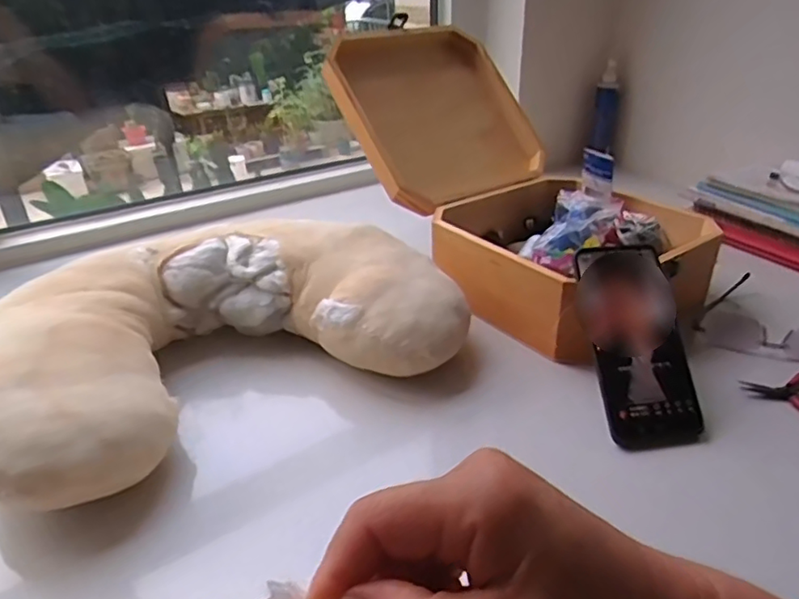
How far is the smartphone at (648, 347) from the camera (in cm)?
47.2
